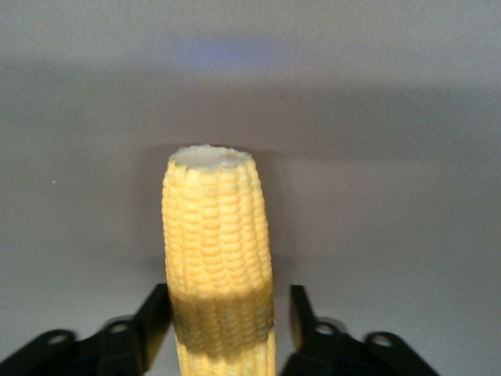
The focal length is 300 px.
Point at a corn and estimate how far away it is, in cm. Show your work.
Position in the image: (218, 260)
Opposite edges: (166, 265), (270, 258)
Size in the image = sqrt((270 - 166)^2 + (265 - 258)^2) = 104 px
Real size ≈ 4.3 cm
Depth = focal length * real size / size in the image = 300 * 4.3 / 104 = 12.4 cm
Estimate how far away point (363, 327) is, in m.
0.179
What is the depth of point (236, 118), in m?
0.131
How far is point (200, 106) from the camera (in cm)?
13.0
